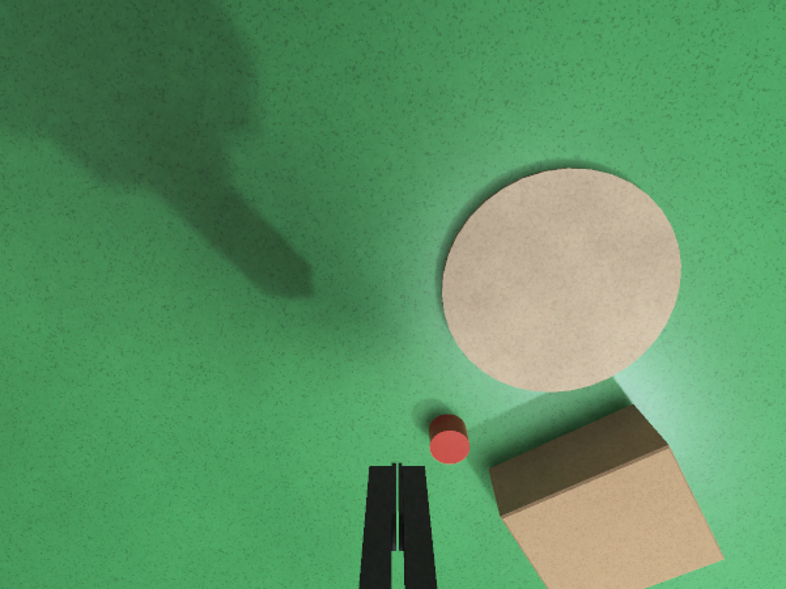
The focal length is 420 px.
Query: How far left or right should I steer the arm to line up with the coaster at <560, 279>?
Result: right by 64 millimeters
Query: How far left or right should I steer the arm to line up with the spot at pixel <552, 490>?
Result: right by 62 millimeters
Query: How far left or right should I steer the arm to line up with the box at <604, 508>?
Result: right by 82 millimeters
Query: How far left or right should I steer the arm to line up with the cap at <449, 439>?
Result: right by 22 millimeters
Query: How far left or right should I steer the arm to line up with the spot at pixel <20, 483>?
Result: left by 184 millimeters
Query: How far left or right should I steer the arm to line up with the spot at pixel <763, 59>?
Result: right by 125 millimeters
